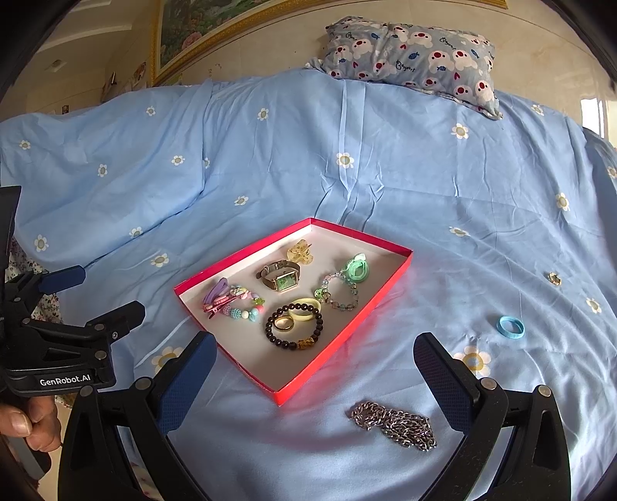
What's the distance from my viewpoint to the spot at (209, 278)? The range from the camera to the spot at (209, 278) is 32.1 centimetres.
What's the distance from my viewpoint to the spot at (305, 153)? The range from the camera to the spot at (305, 153) is 59.7 centimetres.
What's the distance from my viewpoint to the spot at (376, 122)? The range from the camera to the spot at (376, 122) is 52.8 centimetres.
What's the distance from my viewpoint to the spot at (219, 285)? The range from the camera to the spot at (219, 285) is 28.7 centimetres.
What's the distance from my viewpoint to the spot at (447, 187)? The range from the camera to the spot at (447, 187) is 47.5 centimetres.
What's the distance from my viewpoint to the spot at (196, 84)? The range from the camera to the spot at (196, 84) is 76.7 centimetres.
